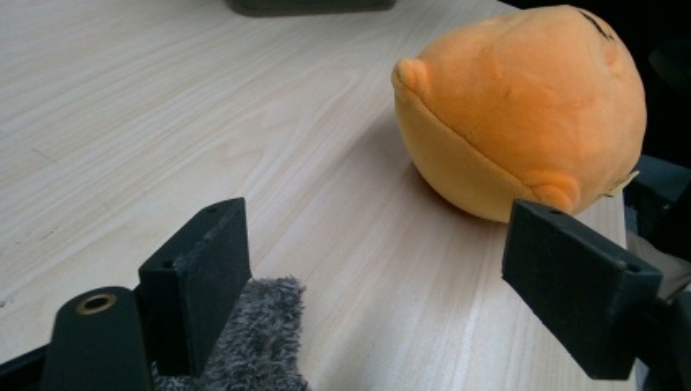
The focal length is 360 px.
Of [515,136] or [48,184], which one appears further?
[48,184]

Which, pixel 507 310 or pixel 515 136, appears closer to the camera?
pixel 515 136

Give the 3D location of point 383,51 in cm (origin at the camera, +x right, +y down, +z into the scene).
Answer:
(3.7, -14.0, 34.2)

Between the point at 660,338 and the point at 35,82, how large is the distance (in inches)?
13.01

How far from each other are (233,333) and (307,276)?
2.31 inches

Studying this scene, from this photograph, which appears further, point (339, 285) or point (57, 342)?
point (339, 285)

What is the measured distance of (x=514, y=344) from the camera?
17.2 cm

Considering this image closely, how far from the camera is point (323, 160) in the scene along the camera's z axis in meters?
0.23

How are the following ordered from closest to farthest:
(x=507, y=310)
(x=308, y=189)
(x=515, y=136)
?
(x=515, y=136)
(x=507, y=310)
(x=308, y=189)

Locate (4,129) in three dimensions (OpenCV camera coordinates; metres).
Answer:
(-0.199, -0.039, 0.205)

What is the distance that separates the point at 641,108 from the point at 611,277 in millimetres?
161

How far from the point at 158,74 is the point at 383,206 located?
0.19 metres

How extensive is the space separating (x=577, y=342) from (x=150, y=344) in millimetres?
87

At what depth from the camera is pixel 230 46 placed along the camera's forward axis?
0.30m

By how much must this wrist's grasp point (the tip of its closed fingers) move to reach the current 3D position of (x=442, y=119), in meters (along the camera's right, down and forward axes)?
(0.037, -0.044, 0.057)

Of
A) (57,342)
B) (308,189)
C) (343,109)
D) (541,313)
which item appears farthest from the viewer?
(343,109)

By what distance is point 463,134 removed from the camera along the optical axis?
16.7 cm

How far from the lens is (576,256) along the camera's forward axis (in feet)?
0.25

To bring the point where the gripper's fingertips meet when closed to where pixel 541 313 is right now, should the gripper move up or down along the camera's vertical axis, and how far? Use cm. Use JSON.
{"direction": "down", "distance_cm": 2.1}

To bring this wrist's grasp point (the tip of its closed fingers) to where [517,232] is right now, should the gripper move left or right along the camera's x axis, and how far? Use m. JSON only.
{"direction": "right", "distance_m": 0.036}

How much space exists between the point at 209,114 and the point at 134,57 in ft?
0.29

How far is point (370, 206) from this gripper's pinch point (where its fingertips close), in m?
0.10

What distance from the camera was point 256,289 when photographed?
0.14 meters

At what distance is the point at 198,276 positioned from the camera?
2.76 inches

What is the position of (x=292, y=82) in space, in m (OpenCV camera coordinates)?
(-0.043, -0.091, 0.283)

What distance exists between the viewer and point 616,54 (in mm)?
179

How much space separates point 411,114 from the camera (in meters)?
0.18
